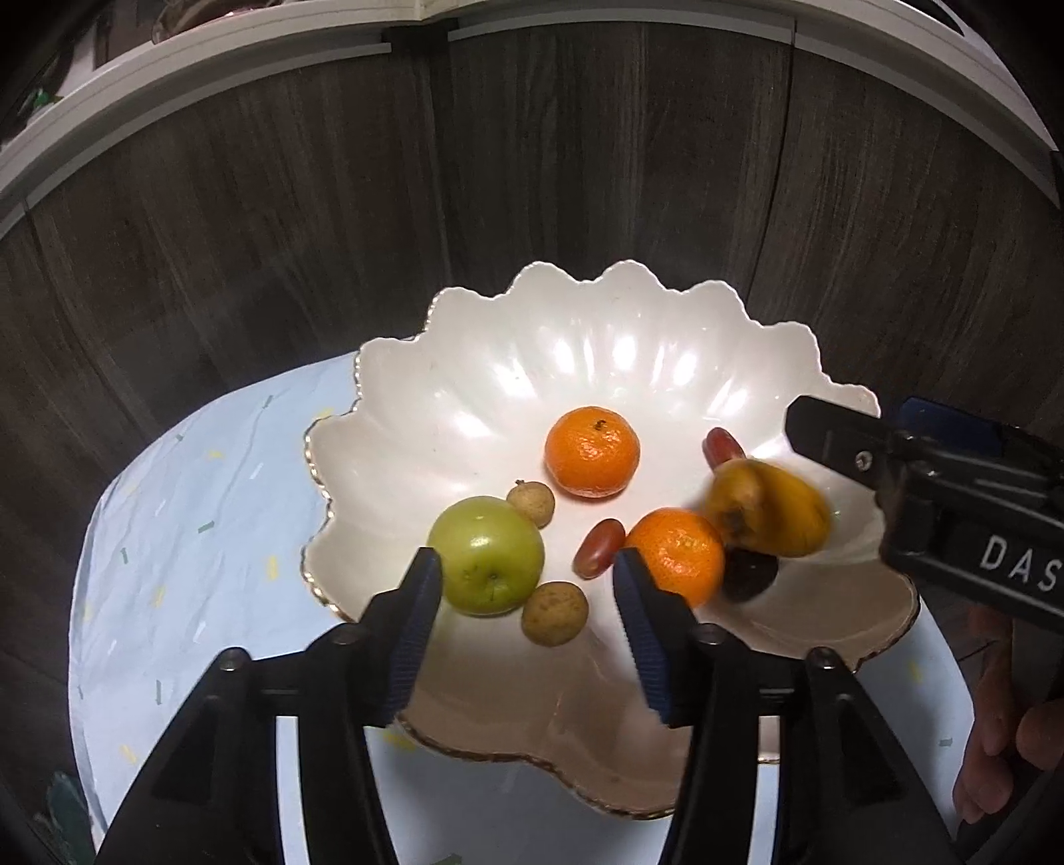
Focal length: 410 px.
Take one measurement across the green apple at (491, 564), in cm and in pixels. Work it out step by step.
Actual size ≈ 4.8 cm
Opposite edges: (470, 498), (507, 611)
Apparent size = √((507 − 470)² + (611 − 498)²) = 119 px
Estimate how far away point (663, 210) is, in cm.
30.0
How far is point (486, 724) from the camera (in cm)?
11.1
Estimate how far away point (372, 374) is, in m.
0.196
